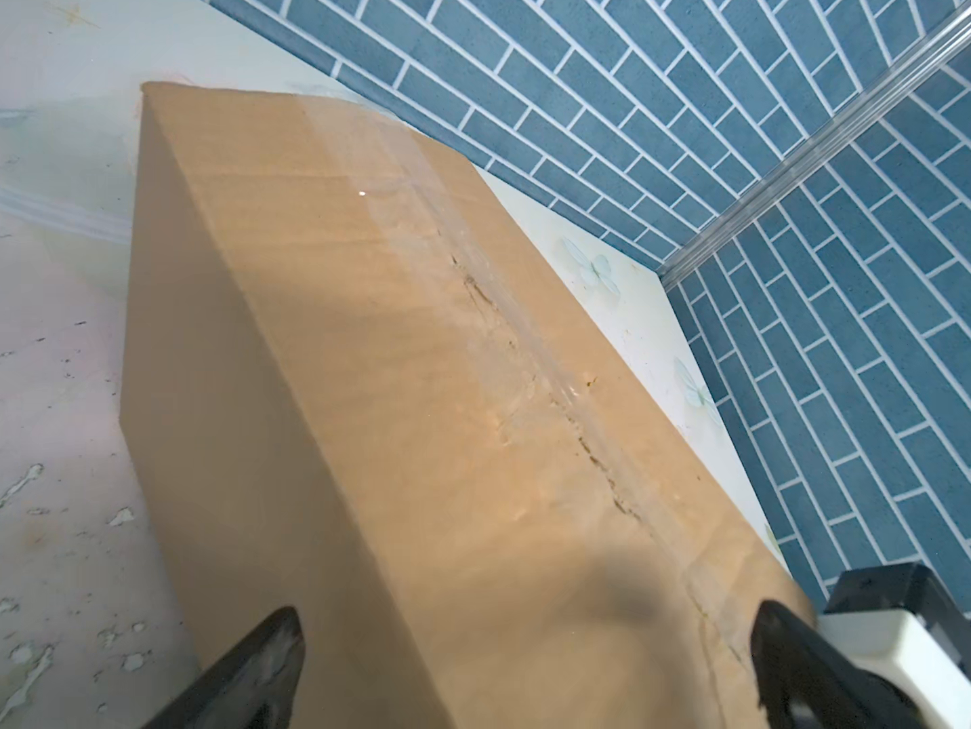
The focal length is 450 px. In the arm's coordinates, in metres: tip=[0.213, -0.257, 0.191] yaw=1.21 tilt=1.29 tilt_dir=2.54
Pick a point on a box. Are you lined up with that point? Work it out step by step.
Box: at (412, 462)
Spot straight below the gripper: (493, 635)
Offset right in the image ≈ -0.023 m
Offset up in the image ≈ 0.032 m
Image right, in the arm's axes = (cos(yaw), sin(yaw)) = (cos(1.21), sin(1.21)) = (0.353, 0.936)
Image up, in the arm's axes = (-sin(yaw), cos(yaw)) = (-0.936, 0.353)
Move = offset right * image right + offset up * image up = -0.023 * (0.353, 0.936) + 0.032 * (-0.936, 0.353) = (-0.038, -0.010) m
New position = tip + move = (0.213, -0.257) + (-0.038, -0.010) = (0.175, -0.267) m
Length of the move = sqrt((-0.038)^2 + (-0.010)^2) = 0.039 m
Lined up (within 0.02 m)? 0.039 >= 0.02, so no
